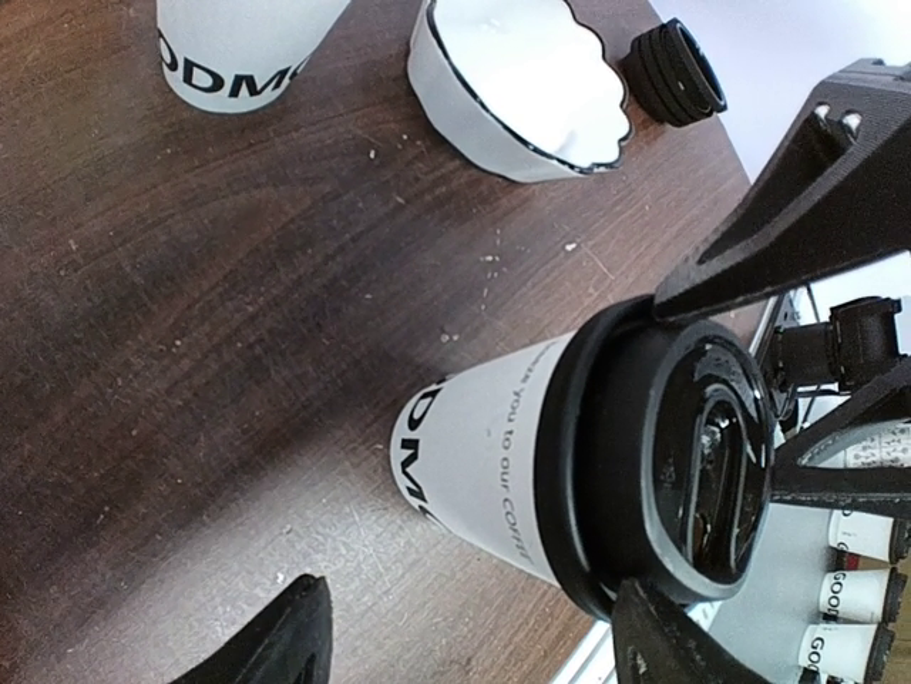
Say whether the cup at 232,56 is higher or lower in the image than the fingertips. higher
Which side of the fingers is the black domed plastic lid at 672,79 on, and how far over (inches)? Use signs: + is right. +6.1
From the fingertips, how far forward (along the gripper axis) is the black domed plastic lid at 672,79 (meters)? 0.306
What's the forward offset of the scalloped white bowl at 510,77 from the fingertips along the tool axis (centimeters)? 23.1
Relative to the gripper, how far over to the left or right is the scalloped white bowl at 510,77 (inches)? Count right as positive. +0.8
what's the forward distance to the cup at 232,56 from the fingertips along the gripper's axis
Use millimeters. 93
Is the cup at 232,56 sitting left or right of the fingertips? left
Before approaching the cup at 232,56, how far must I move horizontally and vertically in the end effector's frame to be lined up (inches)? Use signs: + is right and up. [-3.2, +5.0]
